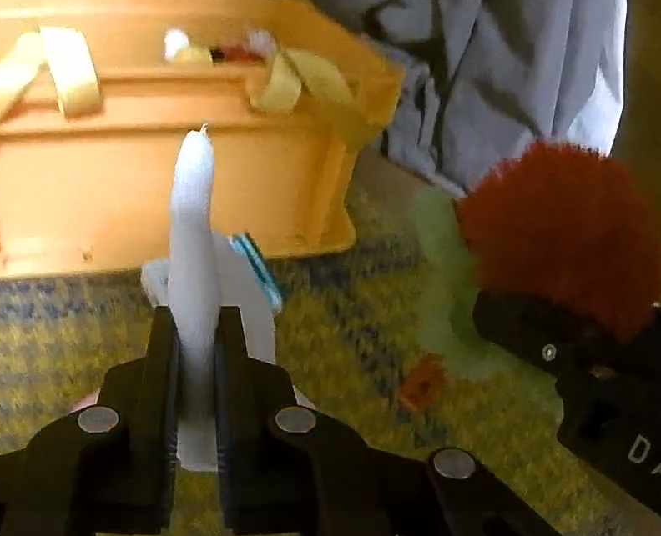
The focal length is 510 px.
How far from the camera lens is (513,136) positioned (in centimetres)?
47.3

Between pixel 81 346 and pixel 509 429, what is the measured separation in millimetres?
261

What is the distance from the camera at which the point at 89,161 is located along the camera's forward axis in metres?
0.256

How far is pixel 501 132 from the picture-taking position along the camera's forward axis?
479 mm

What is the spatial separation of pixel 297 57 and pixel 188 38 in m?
0.150

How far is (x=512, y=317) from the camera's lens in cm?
16.1

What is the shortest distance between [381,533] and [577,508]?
0.277 m

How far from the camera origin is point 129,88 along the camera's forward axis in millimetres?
233

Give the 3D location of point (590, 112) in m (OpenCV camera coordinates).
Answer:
(0.288, -0.148, 0.484)

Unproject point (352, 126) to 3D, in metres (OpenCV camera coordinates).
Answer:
(0.015, -0.082, 0.293)

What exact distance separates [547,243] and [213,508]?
18.1 centimetres

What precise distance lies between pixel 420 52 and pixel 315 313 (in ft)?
1.121

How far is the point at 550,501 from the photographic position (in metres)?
0.264

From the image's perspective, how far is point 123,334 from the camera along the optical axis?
0.917ft

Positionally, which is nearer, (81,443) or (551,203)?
(81,443)

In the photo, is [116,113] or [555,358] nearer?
[555,358]

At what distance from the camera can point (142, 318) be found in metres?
0.292

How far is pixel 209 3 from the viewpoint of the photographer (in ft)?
1.230

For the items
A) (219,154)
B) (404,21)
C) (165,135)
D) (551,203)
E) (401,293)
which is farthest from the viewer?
(404,21)

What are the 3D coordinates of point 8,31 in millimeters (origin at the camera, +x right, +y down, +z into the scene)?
(-243, -182, 308)

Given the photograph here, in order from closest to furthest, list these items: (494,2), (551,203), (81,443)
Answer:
(81,443), (551,203), (494,2)
